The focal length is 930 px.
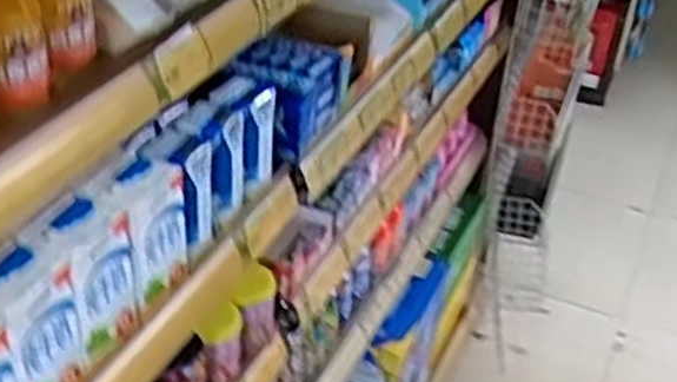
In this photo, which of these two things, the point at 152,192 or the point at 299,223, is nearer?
the point at 152,192

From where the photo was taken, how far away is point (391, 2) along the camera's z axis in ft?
3.625

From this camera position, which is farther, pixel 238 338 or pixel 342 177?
pixel 342 177

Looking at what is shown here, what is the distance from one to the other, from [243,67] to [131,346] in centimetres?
30.9

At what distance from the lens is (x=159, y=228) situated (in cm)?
68.4

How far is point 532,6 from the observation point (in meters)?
1.577

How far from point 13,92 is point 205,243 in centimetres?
23.6

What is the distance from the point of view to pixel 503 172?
1932 millimetres

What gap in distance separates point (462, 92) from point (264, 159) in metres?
0.799

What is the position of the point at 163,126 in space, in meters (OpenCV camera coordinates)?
(-0.143, -0.052, 0.752)

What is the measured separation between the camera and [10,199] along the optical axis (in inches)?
28.99

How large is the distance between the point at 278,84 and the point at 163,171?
21.9 cm

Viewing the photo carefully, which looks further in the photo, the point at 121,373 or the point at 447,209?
the point at 447,209

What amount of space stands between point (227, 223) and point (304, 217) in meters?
0.247

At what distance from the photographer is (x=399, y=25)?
1.092 m

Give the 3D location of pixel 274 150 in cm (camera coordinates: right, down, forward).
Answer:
(-5.9, -3.7, 84.8)

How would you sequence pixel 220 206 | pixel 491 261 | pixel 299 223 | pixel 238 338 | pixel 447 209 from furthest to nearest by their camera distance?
1. pixel 491 261
2. pixel 447 209
3. pixel 299 223
4. pixel 238 338
5. pixel 220 206

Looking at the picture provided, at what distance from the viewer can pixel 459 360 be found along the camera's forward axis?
2.058m

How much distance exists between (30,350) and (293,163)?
0.367m

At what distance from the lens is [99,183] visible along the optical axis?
0.661 metres

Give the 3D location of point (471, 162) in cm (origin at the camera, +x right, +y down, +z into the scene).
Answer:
(25.4, -5.4, 180.1)

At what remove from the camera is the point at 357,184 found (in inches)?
43.90

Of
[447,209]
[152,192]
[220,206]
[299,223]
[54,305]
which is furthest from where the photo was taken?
[447,209]
